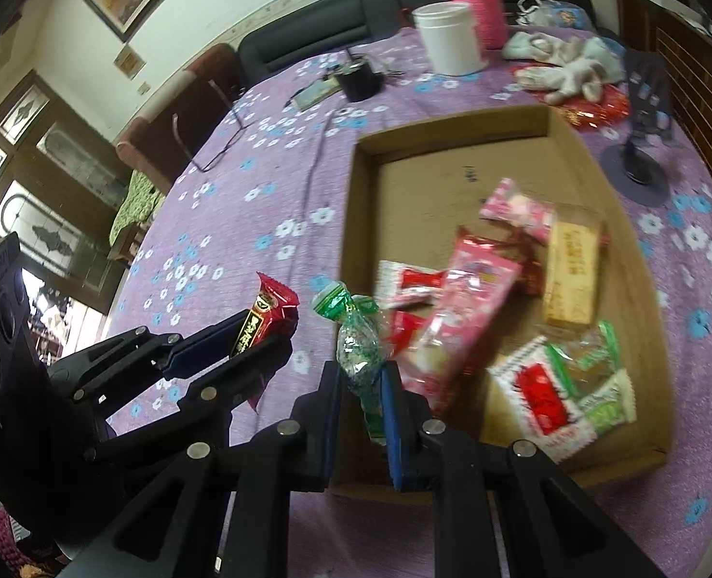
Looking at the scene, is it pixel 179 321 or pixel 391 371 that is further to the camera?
pixel 179 321

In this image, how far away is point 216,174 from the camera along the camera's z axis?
471mm

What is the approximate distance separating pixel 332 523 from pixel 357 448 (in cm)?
6.5

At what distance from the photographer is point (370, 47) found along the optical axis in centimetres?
47.2

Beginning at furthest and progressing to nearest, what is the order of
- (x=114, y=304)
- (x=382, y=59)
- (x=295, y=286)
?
(x=114, y=304) → (x=382, y=59) → (x=295, y=286)

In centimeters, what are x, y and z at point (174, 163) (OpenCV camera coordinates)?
(-95.0, -65.8, 123.8)

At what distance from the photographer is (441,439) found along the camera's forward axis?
72mm

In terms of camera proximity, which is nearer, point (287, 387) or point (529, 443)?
point (529, 443)

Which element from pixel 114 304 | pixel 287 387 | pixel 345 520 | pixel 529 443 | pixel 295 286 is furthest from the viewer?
pixel 114 304

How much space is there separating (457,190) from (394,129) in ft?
0.291

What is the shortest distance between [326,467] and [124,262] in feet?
7.801

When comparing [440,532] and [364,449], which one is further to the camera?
[364,449]

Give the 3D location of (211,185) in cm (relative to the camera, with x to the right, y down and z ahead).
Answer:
(-25.6, -18.5, 45.9)

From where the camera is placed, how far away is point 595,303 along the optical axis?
0.151 meters

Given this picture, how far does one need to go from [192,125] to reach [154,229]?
1.203 meters

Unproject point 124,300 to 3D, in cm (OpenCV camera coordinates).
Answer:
(-44.2, 2.0, 43.9)

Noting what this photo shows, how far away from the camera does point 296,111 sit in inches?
18.25

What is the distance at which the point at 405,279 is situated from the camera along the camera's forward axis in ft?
0.690

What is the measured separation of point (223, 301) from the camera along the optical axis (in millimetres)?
312

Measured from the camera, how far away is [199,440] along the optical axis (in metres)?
0.084

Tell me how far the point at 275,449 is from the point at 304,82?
665mm

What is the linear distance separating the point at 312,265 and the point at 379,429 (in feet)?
0.616

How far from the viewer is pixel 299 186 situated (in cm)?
34.0
